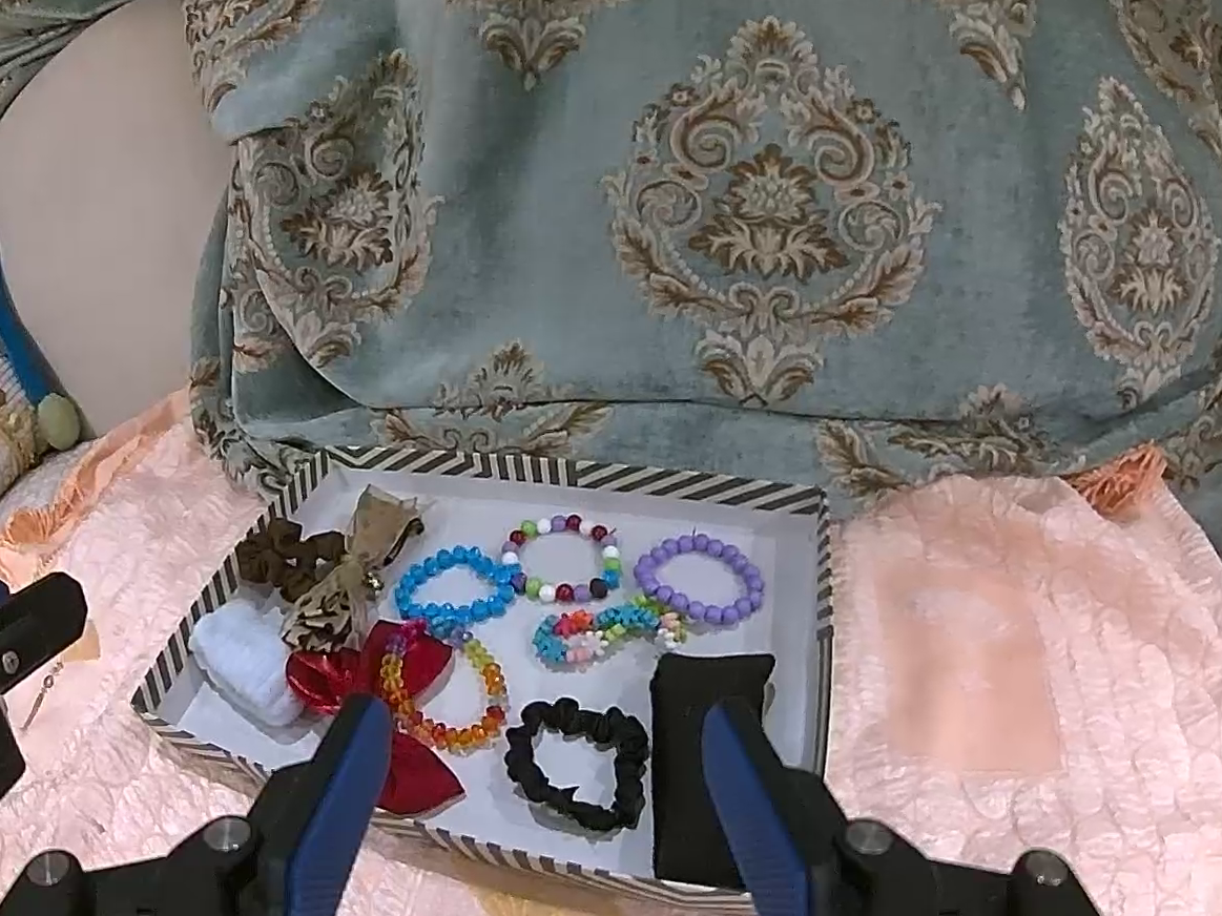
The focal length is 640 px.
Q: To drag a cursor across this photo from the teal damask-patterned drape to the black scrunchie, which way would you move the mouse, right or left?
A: left
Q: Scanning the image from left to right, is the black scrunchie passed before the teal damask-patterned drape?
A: yes
